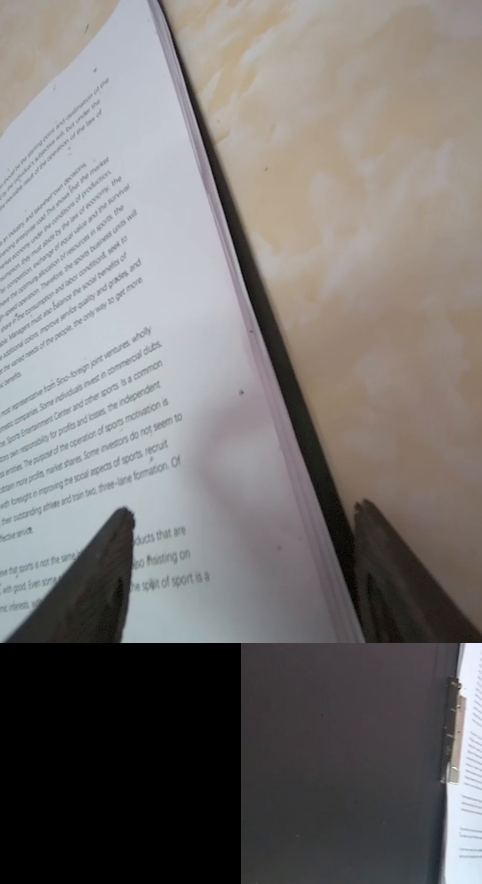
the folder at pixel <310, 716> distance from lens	18.3 cm
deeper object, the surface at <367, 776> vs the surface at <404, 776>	The surface at <404, 776>
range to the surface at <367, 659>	22.0 cm
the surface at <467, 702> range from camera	34.5 cm
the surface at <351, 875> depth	22.7 cm
